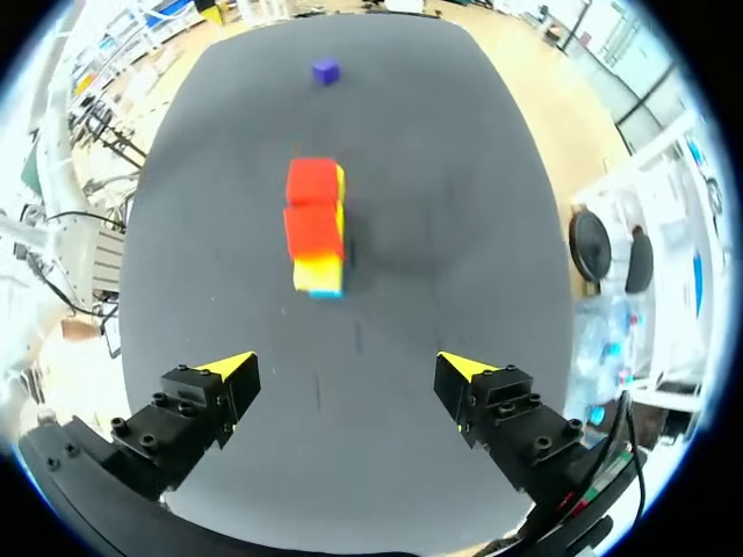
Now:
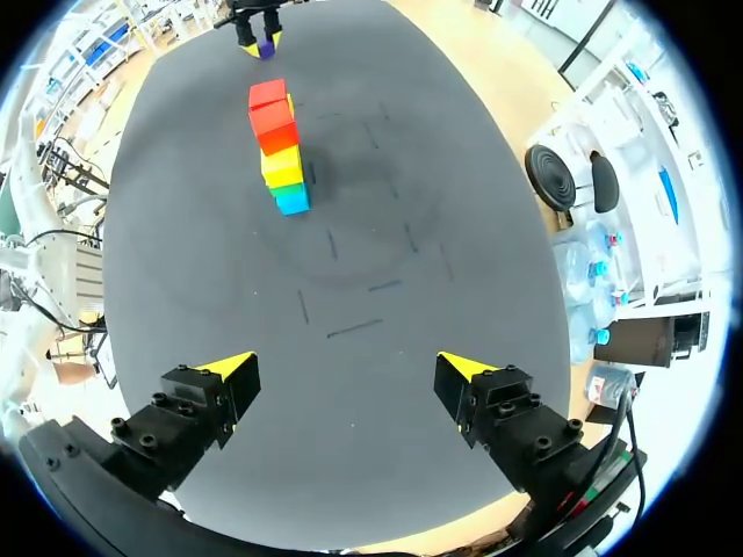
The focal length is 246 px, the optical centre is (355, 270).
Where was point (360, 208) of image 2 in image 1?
[400, 301]
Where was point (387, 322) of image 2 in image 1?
[396, 414]
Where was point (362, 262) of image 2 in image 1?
[388, 358]
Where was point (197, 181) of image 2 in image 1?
[229, 217]
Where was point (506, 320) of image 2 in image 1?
hidden
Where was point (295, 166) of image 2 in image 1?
[340, 279]
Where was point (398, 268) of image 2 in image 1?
[421, 370]
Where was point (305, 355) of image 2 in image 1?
[314, 425]
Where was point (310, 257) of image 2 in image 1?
[337, 341]
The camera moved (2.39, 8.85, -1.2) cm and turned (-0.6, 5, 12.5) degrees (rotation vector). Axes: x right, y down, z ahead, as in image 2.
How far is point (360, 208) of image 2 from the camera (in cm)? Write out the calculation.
In image 1: (400, 301)
Lens distortion: small
Corrected for the turn = (400, 301) rotated by (0.6, -5, -12.5) degrees = (383, 290)
Parallax in y = 290 - 208 = 82 px
Pixels from centre = 290 - 270 = 20 px
Depth = (focal length × move down - pixels from centre × move ahead) / parallax = (246 × 8.85 - 20 × (-1.2)) / 82 = (2177.1 - (-24)) / 82 = 2201.1 / 82 = 26.8 cm
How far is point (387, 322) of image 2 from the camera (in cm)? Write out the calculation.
In image 1: (396, 414)
Lens distortion: too large to triangulate
Depth by eye ≈ 24.7 cm
